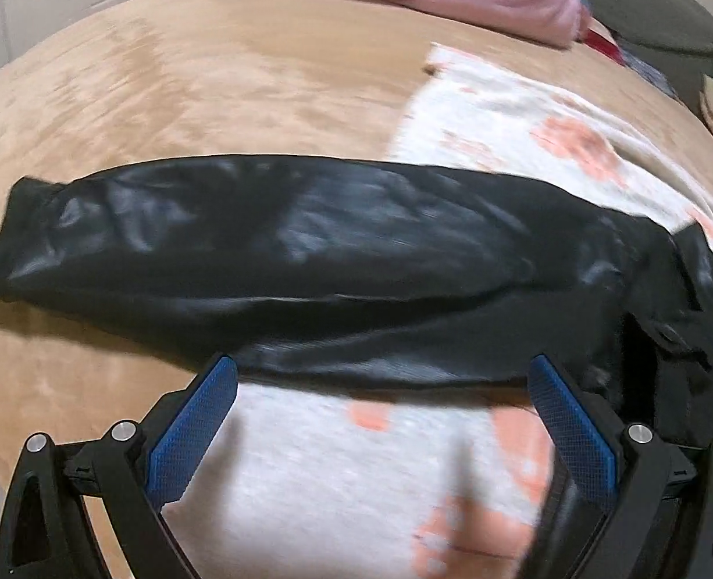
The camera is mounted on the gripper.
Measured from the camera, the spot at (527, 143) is 31.4cm away.
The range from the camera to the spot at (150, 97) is 27.6cm.
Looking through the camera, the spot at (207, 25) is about 40.8cm away.
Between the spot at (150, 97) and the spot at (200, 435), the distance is 33.9cm.
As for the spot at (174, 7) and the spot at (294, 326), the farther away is the spot at (174, 7).
